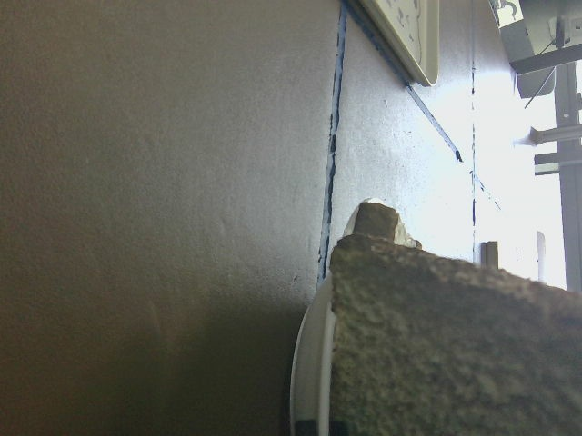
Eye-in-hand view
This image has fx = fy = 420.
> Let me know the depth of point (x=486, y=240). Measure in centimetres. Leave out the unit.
65.5
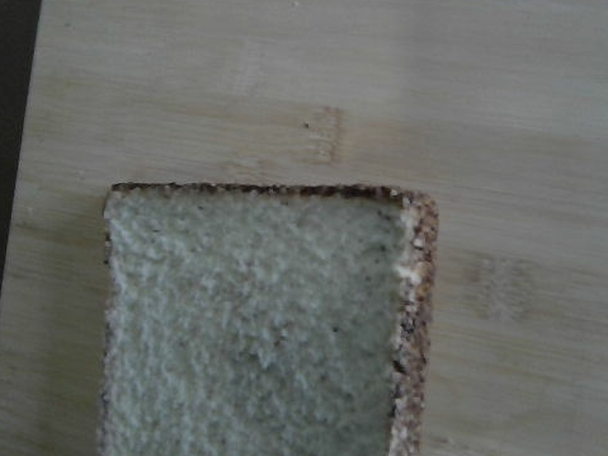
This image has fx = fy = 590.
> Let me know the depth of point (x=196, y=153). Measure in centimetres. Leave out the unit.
20.4
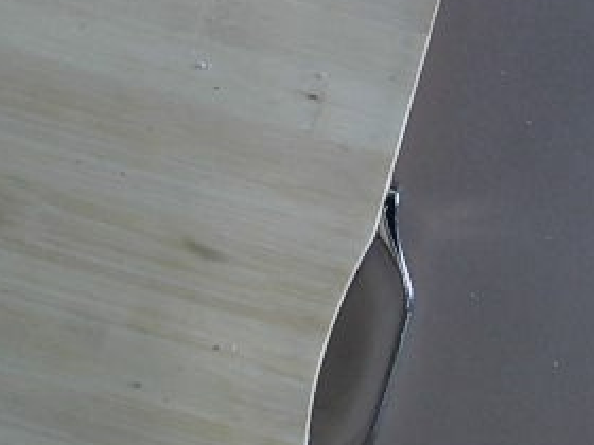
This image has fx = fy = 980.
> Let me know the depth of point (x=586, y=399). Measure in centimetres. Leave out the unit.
32.6
